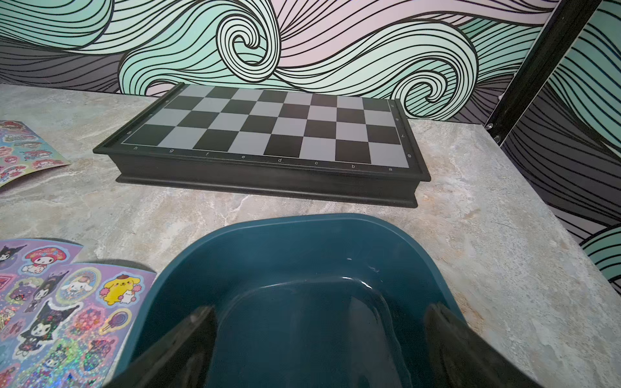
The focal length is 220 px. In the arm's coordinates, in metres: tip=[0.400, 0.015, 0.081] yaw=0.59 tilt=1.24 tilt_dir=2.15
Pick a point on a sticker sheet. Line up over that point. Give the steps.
Sticker sheet: at (70, 306)
Where the gripper would land: (313, 352)
Error right in the image ≈ -0.182 m
Error up in the image ≈ 0.024 m
Image right, in the arm's axes = (cos(yaw), sin(yaw)) = (cos(0.59), sin(0.59)) = (0.831, 0.556)
Image up, in the arm's axes = (-sin(yaw), cos(yaw)) = (-0.556, 0.831)
Move = error right * image right + error up * image up = -0.182 * (0.831, 0.556) + 0.024 * (-0.556, 0.831) = (-0.165, -0.081) m
Goal = tip + move = (0.400, 0.015) + (-0.165, -0.081) = (0.235, -0.066) m
Distance to move = sqrt((-0.165)^2 + (-0.081)^2) = 0.184 m
Lined up before moving (within 0.02 m)? 0.184 >= 0.02, so no
